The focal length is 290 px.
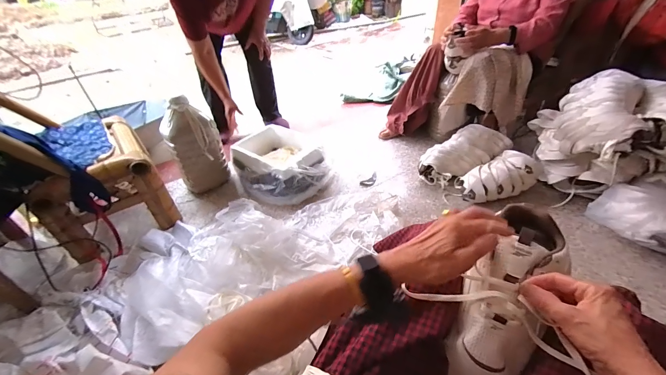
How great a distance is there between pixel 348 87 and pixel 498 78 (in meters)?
0.987

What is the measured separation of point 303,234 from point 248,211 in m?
0.252

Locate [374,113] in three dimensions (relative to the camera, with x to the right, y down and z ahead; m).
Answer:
(0.271, -0.483, 1.890)

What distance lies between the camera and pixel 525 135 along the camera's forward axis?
1328 mm

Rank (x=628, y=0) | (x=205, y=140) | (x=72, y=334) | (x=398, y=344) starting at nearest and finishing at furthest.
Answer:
(x=398, y=344), (x=72, y=334), (x=205, y=140), (x=628, y=0)

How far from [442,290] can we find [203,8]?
1.342 meters

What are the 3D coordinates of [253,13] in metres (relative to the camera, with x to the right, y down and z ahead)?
(-0.366, -0.802, 1.342)

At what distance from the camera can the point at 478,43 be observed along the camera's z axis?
3.857 feet

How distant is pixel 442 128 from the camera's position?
136.0cm

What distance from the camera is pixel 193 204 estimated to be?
1242 mm

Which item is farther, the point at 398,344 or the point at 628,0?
the point at 628,0

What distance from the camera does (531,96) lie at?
1476 mm

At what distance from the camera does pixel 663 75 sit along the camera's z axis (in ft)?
4.470

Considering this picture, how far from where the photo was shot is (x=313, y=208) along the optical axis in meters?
1.132

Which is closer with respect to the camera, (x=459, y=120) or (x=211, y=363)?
(x=211, y=363)

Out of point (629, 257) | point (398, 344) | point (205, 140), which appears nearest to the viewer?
point (398, 344)

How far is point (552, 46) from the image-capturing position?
1.289 meters

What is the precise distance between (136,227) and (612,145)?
1.709m

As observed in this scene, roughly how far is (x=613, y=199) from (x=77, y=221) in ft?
5.646

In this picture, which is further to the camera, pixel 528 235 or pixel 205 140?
pixel 205 140

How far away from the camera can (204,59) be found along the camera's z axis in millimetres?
1203

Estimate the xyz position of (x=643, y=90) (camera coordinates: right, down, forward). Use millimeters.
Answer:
(1078, -337, 1006)

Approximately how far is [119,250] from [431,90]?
144.3cm
